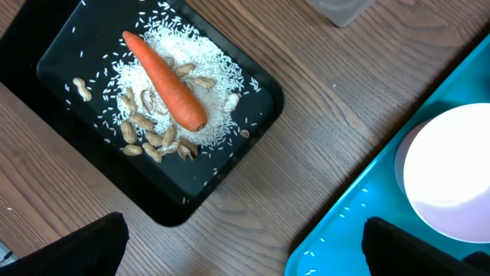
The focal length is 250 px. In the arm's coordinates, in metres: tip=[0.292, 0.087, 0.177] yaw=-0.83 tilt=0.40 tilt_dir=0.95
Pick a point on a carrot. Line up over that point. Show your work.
Carrot: pixel (186, 110)
Where the gripper would land: (259, 159)
Error right in the image ≈ -0.069 m
Error up in the image ≈ 0.052 m
Image right, in the arm's axes = (cos(yaw), sin(yaw)) = (cos(-0.83), sin(-0.83)) = (0.675, -0.738)
Image up, in the arm's axes = (-sin(yaw), cos(yaw)) = (0.738, 0.675)
Move = error right × image right + error up × image up = -0.069 × (0.675, -0.738) + 0.052 × (0.738, 0.675) = (-0.008, 0.086) m
Goal = tip + move = (0.292, 0.087) + (-0.008, 0.086) = (0.284, 0.173) m
Length of the move = √((-0.008)² + 0.086²) = 0.086 m
Already lined up (within 0.02 m)? 0.086 ≥ 0.02, so no
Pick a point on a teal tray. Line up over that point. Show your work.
Teal tray: pixel (327, 255)
Where the gripper would land: (259, 159)
Error right in the image ≈ 0.075 m
Error up in the image ≈ -0.106 m
Image right, in the arm's axes = (cos(yaw), sin(yaw)) = (cos(-0.83), sin(-0.83)) = (0.675, -0.738)
Image up, in the arm's axes = (-sin(yaw), cos(yaw)) = (0.738, 0.675)
Move = error right × image right + error up × image up = 0.075 × (0.675, -0.738) + (-0.106) × (0.738, 0.675) = (-0.028, -0.127) m
Goal = tip + move = (0.292, 0.087) + (-0.028, -0.127) = (0.264, -0.040) m
Length of the move = √((-0.028)² + (-0.127)²) = 0.130 m
Already lined up (within 0.02 m)? 0.130 ≥ 0.02, so no
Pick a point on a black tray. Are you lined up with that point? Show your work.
Black tray: pixel (41, 62)
Where the gripper would land: (259, 159)
Error right in the image ≈ -0.256 m
Error up in the image ≈ 0.110 m
Image right, in the arm's axes = (cos(yaw), sin(yaw)) = (cos(-0.83), sin(-0.83)) = (0.675, -0.738)
Image up, in the arm's axes = (-sin(yaw), cos(yaw)) = (0.738, 0.675)
Move = error right × image right + error up × image up = -0.256 × (0.675, -0.738) + 0.110 × (0.738, 0.675) = (-0.092, 0.263) m
Goal = tip + move = (0.292, 0.087) + (-0.092, 0.263) = (0.200, 0.350) m
Length of the move = √((-0.092)² + 0.263²) = 0.279 m
Lined up (within 0.02 m)? 0.279 ≥ 0.02, so no
